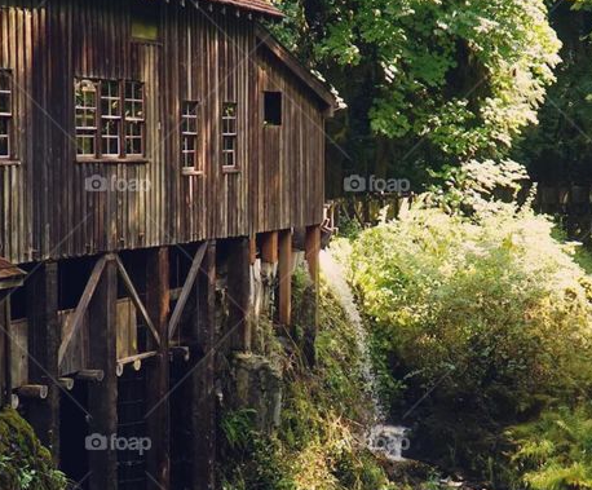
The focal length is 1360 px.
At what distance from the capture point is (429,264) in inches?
1169

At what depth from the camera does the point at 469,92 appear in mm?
34548

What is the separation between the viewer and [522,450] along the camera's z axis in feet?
87.6

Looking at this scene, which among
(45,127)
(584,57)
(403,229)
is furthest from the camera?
(584,57)

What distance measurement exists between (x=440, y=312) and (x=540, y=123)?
15.6 m

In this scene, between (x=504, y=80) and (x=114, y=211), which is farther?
(x=504, y=80)

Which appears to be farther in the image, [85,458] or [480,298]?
[480,298]

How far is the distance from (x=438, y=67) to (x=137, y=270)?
1333 centimetres

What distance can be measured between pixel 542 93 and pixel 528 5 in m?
2.79

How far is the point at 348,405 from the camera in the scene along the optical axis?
26.6 metres

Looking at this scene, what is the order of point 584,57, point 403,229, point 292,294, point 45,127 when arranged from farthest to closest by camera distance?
point 584,57 → point 403,229 → point 292,294 → point 45,127

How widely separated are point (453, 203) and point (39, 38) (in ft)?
55.4

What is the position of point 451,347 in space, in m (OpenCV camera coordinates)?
(3.29, 2.15, 28.58)

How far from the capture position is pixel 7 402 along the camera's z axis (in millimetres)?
15798

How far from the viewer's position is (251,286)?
2372cm

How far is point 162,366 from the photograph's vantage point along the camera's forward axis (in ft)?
68.9

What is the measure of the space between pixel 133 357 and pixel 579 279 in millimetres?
14001

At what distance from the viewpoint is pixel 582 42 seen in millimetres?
41780

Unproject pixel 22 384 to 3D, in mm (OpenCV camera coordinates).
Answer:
(-3407, 1744, 17073)

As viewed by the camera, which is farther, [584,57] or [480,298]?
[584,57]

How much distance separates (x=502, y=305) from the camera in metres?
28.9

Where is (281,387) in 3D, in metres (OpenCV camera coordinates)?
(-0.26, 2.46, 23.47)

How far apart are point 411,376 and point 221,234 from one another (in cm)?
763
